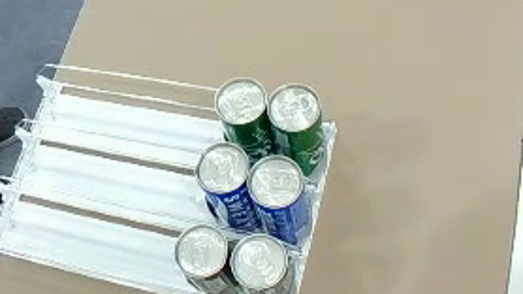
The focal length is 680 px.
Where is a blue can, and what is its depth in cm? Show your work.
Location: (279, 183)
Edge pixels: (256, 208), (307, 195)
Size in the image = sqrt((307 - 256)**2 + (208 - 195)**2) = 53 px
True size ~ 4.8 cm
Distance = focal length * true size / size in the image = 680 * 4.8 / 53 = 61.6 cm
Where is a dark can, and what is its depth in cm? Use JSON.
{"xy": [224, 166], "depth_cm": 62.9}
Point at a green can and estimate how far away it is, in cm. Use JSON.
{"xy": [241, 100], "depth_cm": 65.3}
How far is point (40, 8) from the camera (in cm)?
213.9
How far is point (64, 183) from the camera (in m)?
0.81
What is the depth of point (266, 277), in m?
0.60
